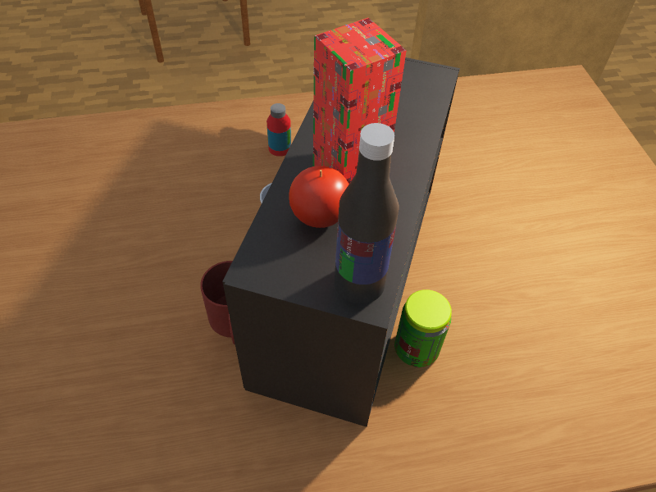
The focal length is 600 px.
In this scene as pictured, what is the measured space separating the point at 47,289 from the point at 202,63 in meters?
1.74

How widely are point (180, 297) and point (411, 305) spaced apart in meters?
0.40

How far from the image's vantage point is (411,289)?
106.0 centimetres

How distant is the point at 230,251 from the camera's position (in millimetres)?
1102

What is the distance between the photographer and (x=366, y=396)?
0.82m

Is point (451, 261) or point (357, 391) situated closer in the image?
point (357, 391)

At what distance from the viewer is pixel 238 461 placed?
0.87m

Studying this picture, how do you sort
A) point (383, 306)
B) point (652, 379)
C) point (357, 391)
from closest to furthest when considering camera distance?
point (383, 306) < point (357, 391) < point (652, 379)

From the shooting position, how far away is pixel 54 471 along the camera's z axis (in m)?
0.85

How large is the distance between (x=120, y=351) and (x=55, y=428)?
14.6 cm

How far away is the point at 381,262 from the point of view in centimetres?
63.8

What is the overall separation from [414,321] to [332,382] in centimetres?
15.3

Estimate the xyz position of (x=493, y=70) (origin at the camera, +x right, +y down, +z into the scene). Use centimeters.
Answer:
(63.4, -67.5, 230.9)

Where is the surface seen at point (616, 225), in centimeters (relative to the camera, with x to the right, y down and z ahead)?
(55.8, -3.9, 116.4)

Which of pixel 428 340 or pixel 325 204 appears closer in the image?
pixel 325 204

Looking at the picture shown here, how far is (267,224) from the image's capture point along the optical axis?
0.76 meters

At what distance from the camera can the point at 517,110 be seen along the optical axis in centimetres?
136.8

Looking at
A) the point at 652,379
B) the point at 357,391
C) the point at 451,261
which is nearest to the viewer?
the point at 357,391

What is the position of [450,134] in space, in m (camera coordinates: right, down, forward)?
(0.268, -0.244, 1.313)

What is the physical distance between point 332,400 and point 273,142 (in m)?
0.58

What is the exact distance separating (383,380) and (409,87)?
1.520 ft

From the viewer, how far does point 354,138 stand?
0.71 meters

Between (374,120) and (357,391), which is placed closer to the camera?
(374,120)
